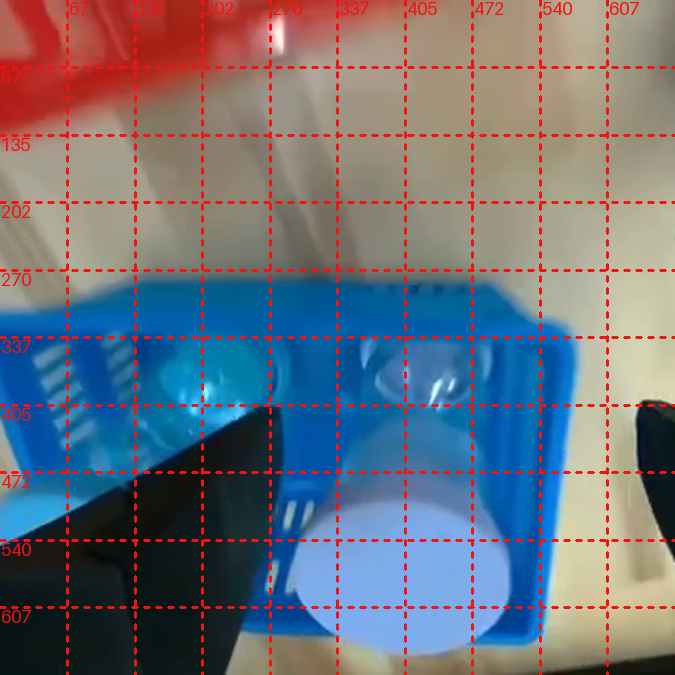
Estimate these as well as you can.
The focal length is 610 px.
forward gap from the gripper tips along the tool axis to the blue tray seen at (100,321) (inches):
1.9
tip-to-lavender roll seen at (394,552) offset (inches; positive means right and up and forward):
-0.6, -1.2, +0.3
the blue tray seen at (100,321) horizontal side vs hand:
left
